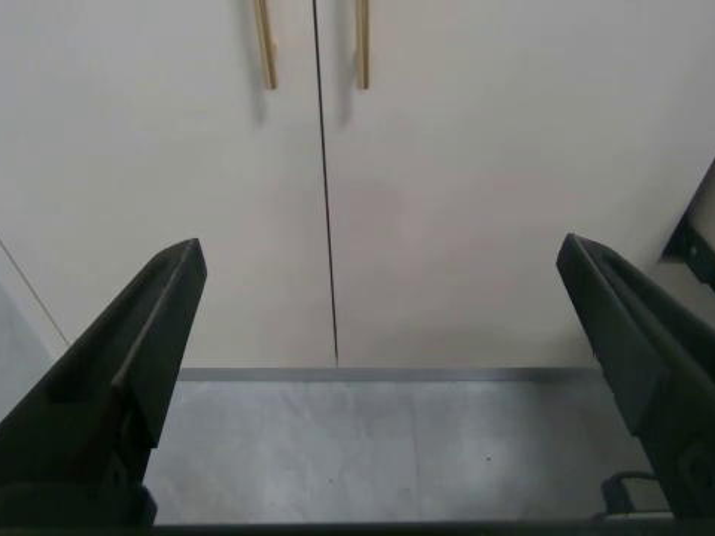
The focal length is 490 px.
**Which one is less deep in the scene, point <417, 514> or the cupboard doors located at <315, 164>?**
The cupboard doors located at <315, 164>

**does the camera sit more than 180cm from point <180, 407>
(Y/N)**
N

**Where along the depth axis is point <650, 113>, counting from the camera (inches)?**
Roughly 18.1in

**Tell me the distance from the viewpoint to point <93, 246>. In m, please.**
Roughly 0.557m

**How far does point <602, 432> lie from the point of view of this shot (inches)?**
Roughly 29.5in

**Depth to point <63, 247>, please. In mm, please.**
Roughly 557mm

